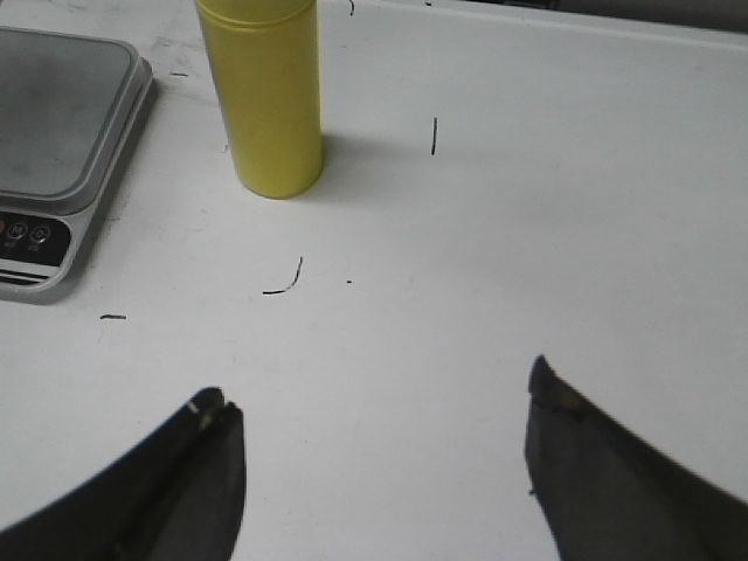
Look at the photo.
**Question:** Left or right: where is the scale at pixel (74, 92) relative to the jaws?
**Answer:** Left

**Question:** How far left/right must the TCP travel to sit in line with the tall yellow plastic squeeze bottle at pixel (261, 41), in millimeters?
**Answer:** Left 61 mm

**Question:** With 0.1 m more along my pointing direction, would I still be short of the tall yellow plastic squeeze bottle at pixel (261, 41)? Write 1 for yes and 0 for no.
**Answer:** 1

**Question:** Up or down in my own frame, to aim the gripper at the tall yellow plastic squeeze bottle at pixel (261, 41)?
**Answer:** Up

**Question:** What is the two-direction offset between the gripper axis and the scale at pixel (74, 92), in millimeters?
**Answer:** Left 209 mm, up 43 mm

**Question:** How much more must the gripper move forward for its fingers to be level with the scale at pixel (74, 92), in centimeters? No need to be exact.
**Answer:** Roughly 32 cm

